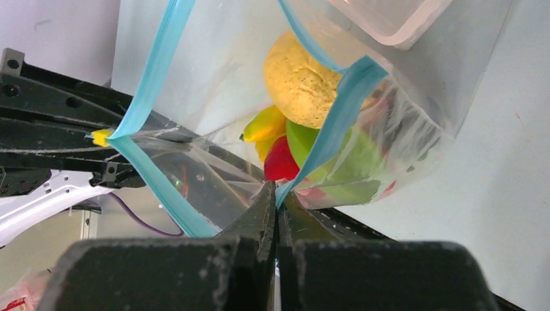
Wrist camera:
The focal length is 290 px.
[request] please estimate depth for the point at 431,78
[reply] I'd estimate 12 in.
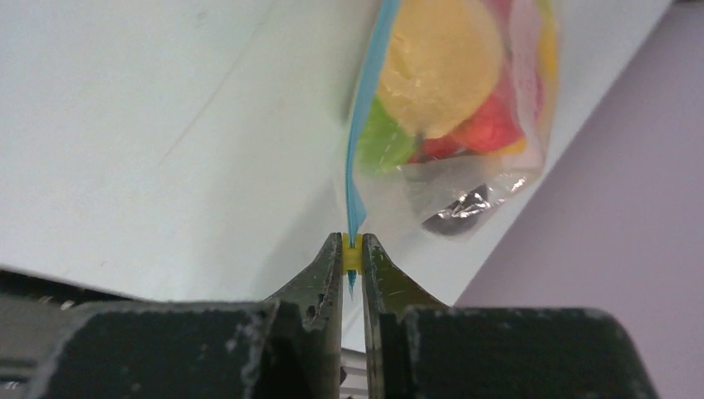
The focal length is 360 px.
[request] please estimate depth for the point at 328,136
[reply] I'd estimate 11 in.
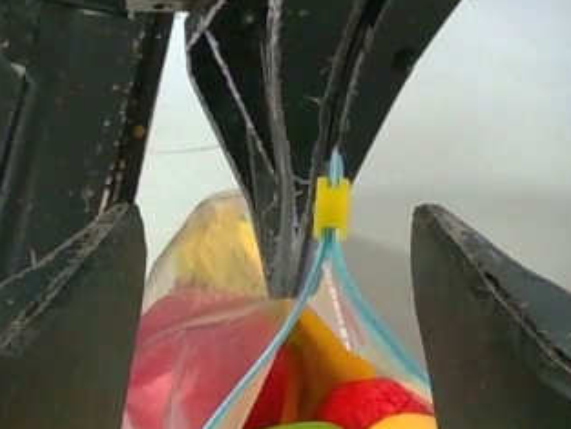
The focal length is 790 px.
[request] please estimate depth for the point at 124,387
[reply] I'd estimate 5 in.
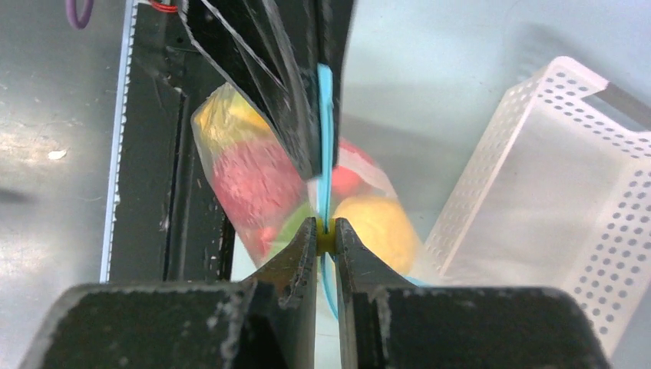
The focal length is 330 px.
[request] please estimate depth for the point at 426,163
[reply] I'd estimate 16 in.
